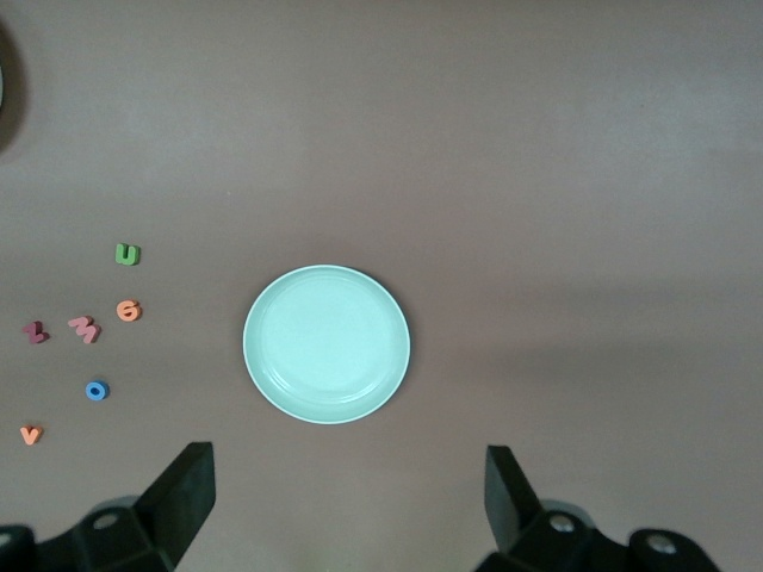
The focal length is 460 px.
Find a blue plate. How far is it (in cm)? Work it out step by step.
Location: (327, 340)
Edge pixels: (243, 344), (409, 344)
Size in the image = 409 - 243 = 166 px
Actual size ≈ 19.8 cm
Distance = focal length · actual size / size in the image = 460 · 19.8 / 166 = 54.9 cm
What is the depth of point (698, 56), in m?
0.50
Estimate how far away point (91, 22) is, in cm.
50.5
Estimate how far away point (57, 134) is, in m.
0.53
